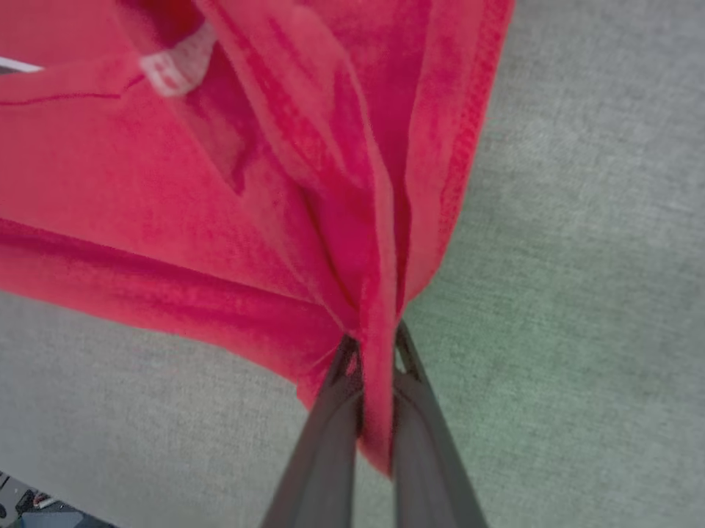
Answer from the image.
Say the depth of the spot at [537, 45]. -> approx. 9.7 centimetres
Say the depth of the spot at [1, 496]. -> approx. 46.6 centimetres
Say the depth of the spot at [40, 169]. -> approx. 12.8 centimetres
